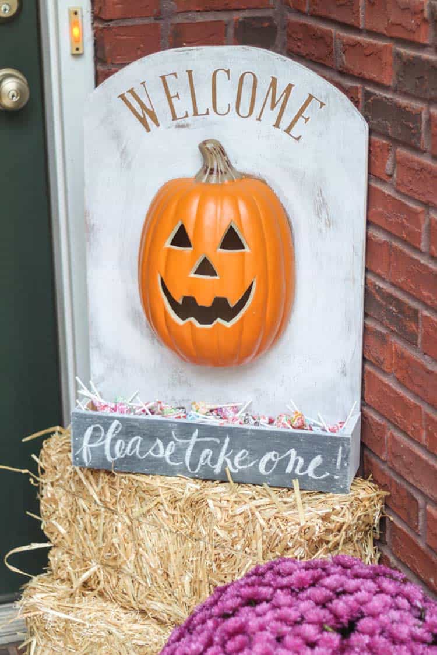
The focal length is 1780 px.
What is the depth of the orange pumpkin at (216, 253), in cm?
253.8
